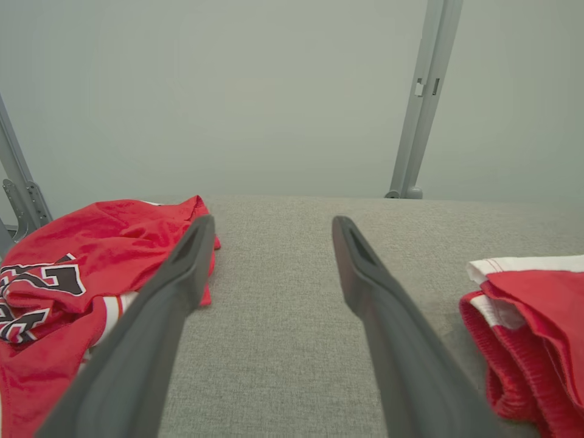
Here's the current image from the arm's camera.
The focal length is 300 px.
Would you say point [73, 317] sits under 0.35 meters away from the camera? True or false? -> true
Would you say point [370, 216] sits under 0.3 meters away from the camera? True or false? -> false
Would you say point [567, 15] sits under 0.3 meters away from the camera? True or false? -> false
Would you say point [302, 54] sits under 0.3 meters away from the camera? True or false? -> false
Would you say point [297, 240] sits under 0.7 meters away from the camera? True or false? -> true
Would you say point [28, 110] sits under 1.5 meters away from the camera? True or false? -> true
